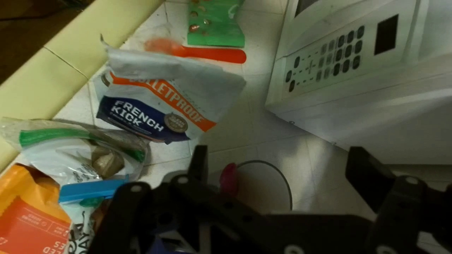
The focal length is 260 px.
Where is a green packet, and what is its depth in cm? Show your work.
Pixel: (215, 24)
Edges: (187, 24), (237, 24)
Apparent span = 237 - 187 = 50 px
Real span ~ 7.2 cm
Depth = focal length * real span / apparent span = 260 * 7.2 / 50 = 37.4 cm
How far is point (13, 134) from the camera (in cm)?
24.3
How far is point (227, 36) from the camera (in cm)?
37.8
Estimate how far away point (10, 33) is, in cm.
101.9
